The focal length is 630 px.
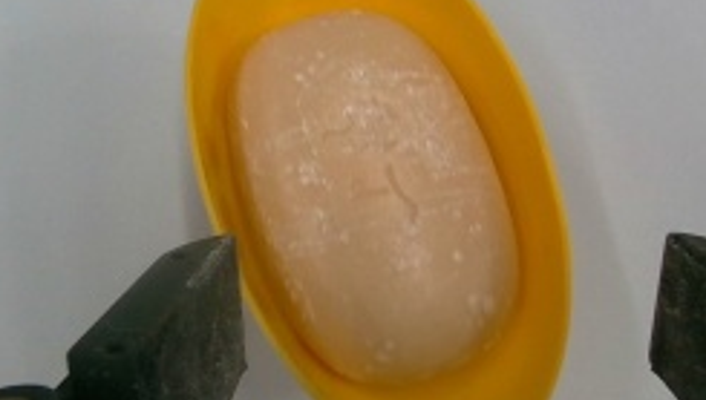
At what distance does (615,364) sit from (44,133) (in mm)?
181

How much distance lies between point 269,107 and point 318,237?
0.033m

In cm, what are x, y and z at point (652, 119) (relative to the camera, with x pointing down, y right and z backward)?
(-2.7, 9.9, -20.1)

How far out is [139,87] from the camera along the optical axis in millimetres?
201

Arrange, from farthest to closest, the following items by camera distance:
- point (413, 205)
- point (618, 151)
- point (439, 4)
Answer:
point (618, 151) > point (439, 4) > point (413, 205)

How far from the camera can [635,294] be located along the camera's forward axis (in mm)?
181

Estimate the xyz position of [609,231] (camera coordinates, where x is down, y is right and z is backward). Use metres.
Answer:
(0.010, 0.079, -0.188)

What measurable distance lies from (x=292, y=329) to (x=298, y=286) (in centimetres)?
1.1

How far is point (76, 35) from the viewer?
0.679 ft

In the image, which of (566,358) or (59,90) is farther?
(59,90)

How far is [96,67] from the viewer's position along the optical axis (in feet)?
0.666

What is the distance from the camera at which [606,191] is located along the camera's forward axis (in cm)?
19.2

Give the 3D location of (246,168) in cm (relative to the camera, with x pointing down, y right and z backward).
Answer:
(-0.7, -2.3, -14.2)

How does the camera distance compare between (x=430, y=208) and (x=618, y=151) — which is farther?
(x=618, y=151)

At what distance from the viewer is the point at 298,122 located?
0.142 meters

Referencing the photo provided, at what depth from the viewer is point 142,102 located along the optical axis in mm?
199

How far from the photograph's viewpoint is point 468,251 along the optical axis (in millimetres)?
134

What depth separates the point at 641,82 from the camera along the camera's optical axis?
0.677ft

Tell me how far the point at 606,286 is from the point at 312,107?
10.4 centimetres

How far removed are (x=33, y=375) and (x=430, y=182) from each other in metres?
0.118

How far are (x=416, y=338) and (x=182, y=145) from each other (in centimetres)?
10.2

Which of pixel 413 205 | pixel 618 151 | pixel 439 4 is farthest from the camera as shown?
pixel 618 151

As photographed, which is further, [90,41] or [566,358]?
[90,41]
